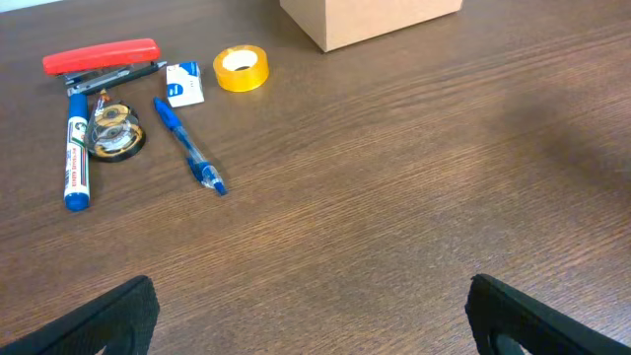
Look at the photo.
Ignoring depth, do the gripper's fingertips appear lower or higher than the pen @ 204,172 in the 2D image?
lower
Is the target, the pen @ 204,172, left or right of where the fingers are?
left
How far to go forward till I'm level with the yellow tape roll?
26.4 centimeters
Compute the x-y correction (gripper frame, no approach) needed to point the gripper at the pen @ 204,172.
left: 8.8 centimeters, then down: 3.5 centimeters
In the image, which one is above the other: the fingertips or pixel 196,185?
pixel 196,185
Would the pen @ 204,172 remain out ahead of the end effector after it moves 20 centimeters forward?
no
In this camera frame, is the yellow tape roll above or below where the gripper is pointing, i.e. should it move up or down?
up
